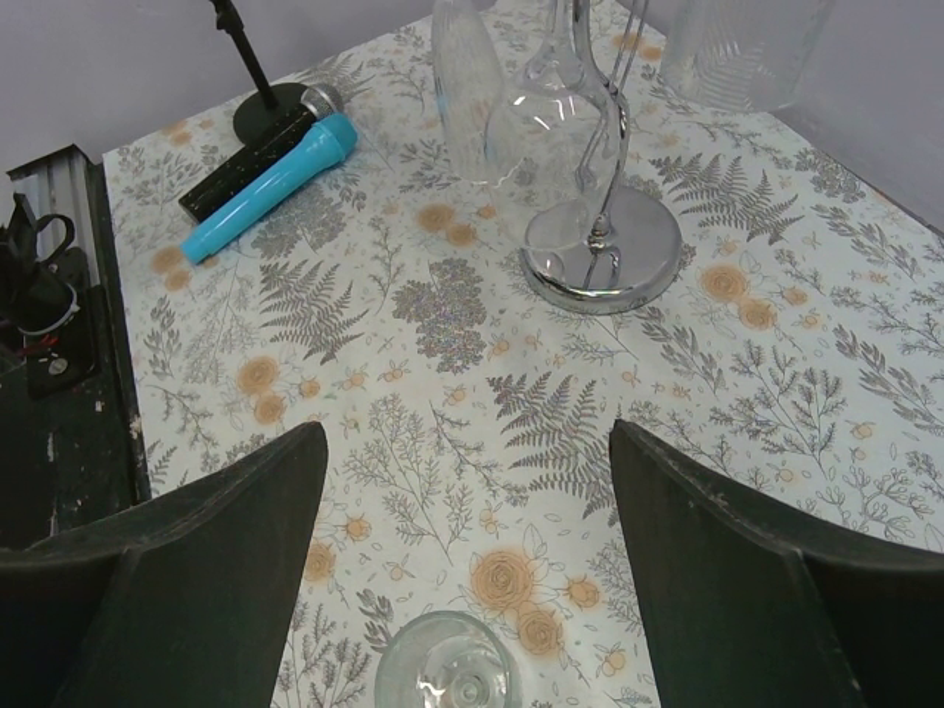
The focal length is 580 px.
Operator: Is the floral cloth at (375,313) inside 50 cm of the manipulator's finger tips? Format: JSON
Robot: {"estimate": true}
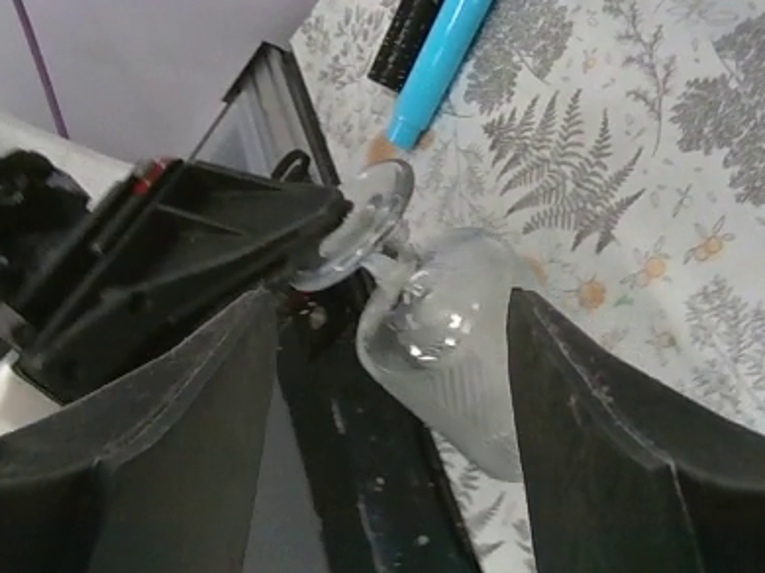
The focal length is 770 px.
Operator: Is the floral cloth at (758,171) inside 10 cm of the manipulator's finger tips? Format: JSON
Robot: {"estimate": false}
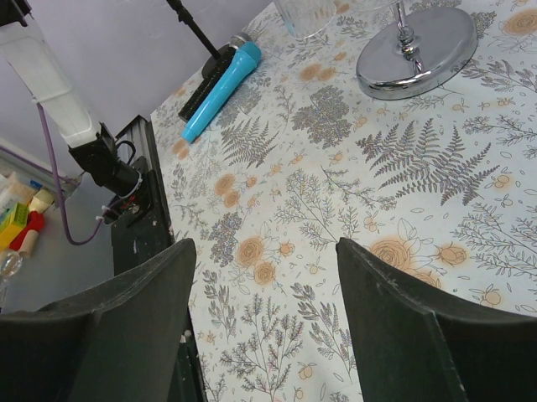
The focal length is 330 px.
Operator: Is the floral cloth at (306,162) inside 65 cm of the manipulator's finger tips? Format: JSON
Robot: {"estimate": true}
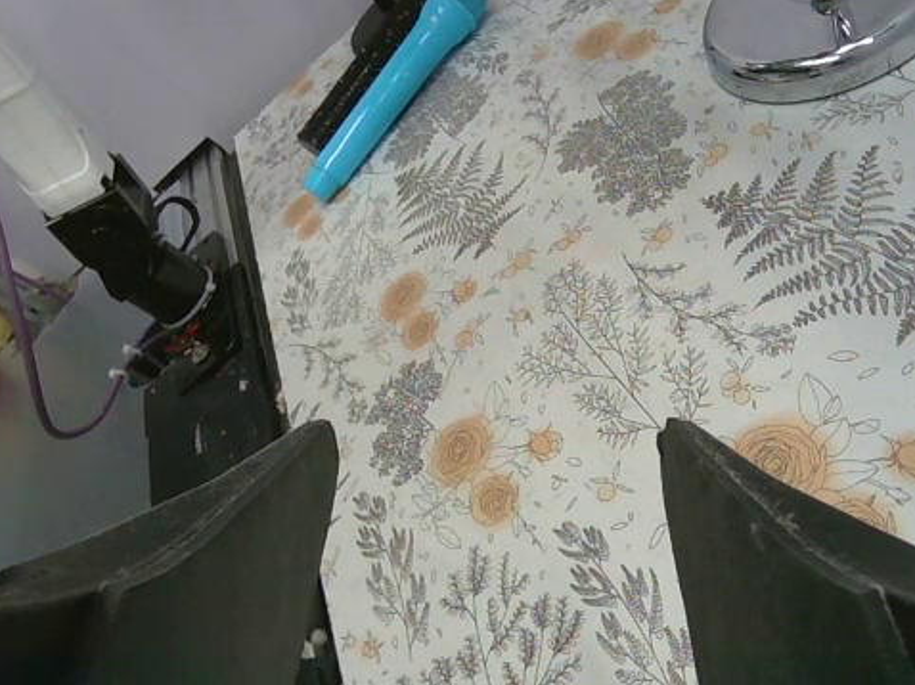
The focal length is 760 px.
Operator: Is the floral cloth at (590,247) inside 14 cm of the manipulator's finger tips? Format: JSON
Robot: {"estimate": false}
